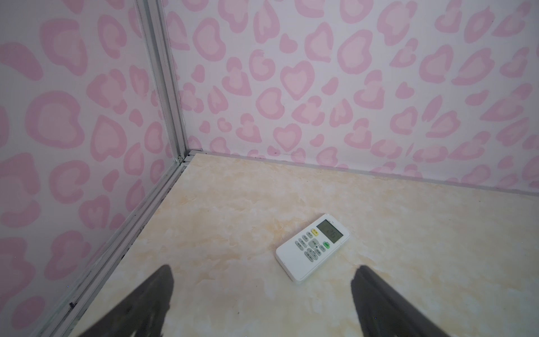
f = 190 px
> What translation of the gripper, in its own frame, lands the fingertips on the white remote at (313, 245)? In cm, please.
The gripper should go 8.4 cm right, 15.0 cm down and 15.6 cm forward.
